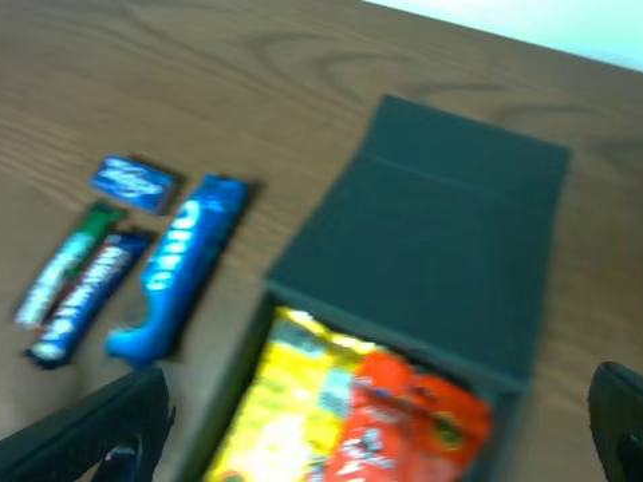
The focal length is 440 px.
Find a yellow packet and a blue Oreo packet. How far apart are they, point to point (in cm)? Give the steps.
Yellow packet: at (283, 435), depth ≈ 31.8 cm
Blue Oreo packet: at (127, 180), depth ≈ 42.2 cm
Difference in the image plane ≈ 26.6 cm
Depth difference = 42.2 - 31.8 = 10.4 cm
Total distance = √(difference in the image plane² + depth difference²) = √(26.6² + 10.4²) = 28.6 cm
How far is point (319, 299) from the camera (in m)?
0.311
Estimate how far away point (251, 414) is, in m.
0.325
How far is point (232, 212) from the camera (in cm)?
39.9
